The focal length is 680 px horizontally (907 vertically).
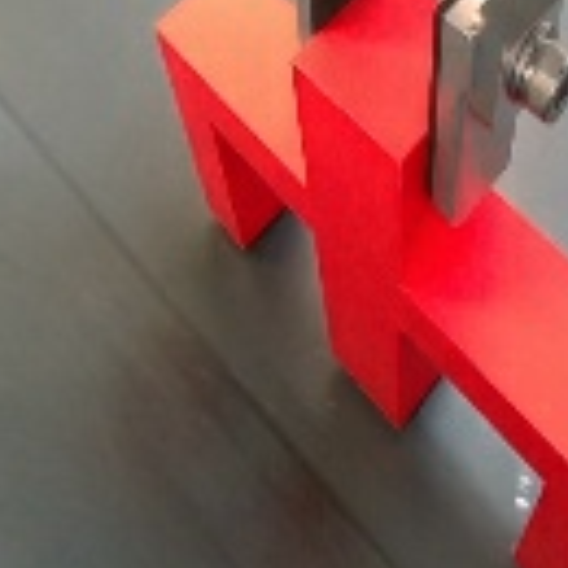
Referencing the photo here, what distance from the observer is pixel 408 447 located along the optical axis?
8.44 inches

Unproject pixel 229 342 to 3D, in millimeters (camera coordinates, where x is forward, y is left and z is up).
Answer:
(236, 18, -15)

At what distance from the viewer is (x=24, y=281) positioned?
0.739 ft

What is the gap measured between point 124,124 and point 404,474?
0.498ft

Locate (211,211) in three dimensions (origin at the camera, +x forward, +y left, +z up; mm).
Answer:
(252, 25, 20)

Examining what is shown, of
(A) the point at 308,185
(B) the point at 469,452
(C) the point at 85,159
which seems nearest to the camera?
(A) the point at 308,185

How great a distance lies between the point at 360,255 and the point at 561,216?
110 mm

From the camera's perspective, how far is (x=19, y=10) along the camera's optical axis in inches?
12.17

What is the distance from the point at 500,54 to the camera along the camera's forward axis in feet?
0.37

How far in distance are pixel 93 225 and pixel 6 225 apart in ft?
0.09

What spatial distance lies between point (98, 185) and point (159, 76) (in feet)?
0.15

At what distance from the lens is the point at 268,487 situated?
0.653 feet

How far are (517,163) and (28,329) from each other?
0.571 ft

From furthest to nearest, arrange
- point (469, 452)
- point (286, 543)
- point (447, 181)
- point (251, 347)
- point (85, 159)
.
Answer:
1. point (85, 159)
2. point (251, 347)
3. point (469, 452)
4. point (286, 543)
5. point (447, 181)

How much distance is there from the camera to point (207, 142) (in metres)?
0.22

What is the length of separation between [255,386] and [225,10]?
90mm

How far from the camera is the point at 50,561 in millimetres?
192

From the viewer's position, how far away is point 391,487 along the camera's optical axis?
0.690 feet

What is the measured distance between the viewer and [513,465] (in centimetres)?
20.8

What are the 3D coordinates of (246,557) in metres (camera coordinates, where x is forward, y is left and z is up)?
(0.187, 0.010, -0.055)

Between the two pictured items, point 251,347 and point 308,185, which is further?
point 251,347

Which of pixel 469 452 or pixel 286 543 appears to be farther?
pixel 469 452

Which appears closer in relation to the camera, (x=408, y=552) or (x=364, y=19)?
(x=364, y=19)
